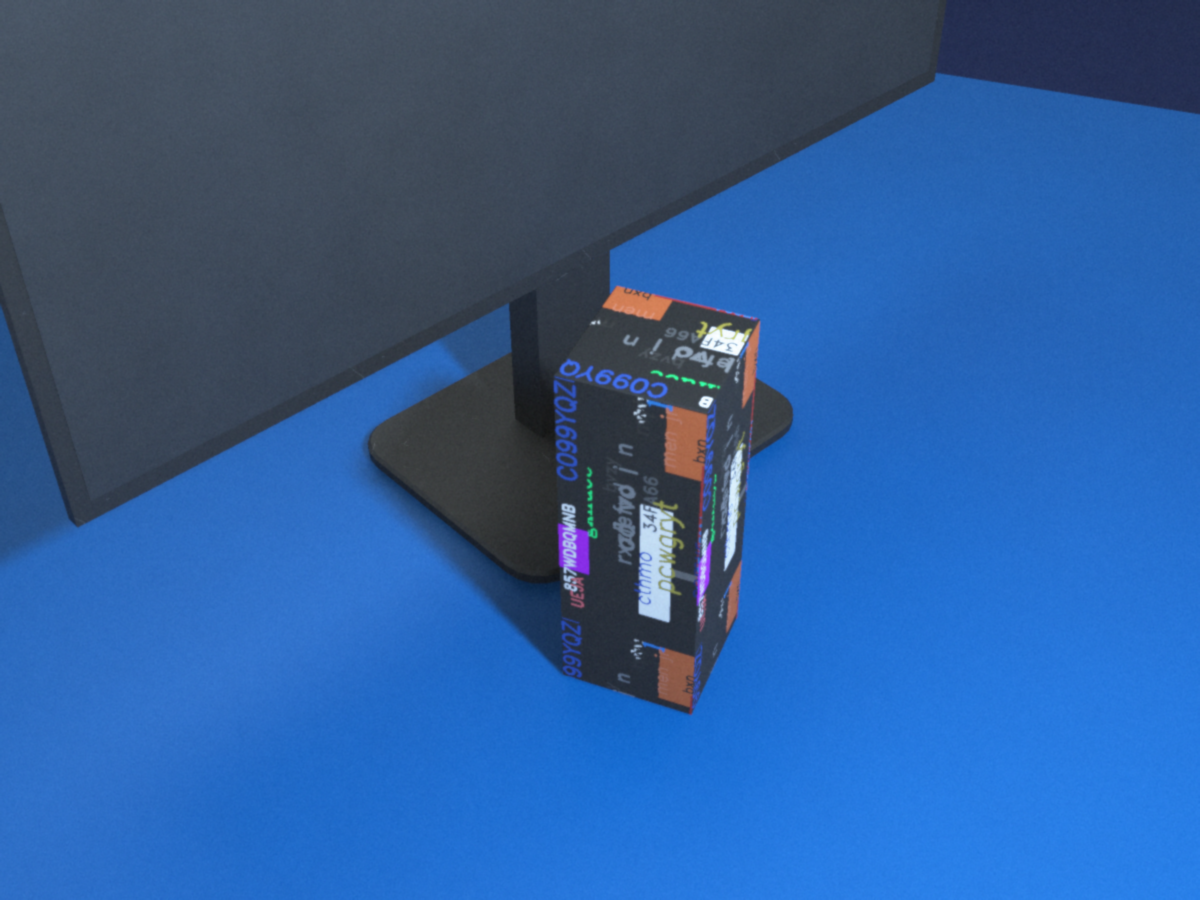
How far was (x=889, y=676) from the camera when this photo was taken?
79.0 cm

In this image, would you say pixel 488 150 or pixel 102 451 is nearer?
pixel 102 451

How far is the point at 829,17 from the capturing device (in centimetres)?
89.3

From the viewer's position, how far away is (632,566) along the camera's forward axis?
28.32 inches

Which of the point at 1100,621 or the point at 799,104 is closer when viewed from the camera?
the point at 1100,621

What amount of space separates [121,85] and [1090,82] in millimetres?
2954

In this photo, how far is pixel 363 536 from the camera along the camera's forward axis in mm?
870

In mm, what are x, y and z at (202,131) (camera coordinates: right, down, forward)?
(-164, -131, 636)

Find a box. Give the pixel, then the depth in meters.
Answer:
(653, 492), 0.684 meters

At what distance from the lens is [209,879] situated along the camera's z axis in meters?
0.70

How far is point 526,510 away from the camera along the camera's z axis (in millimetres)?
871

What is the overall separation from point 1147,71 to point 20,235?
3.08m

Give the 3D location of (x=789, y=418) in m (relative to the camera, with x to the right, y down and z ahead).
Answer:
(0.114, -0.019, 0.932)

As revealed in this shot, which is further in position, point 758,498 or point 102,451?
point 758,498

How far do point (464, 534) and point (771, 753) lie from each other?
0.22m

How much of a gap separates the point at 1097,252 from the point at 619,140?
0.43 meters

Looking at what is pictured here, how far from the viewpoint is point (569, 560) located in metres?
0.73

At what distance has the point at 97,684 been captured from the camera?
789mm
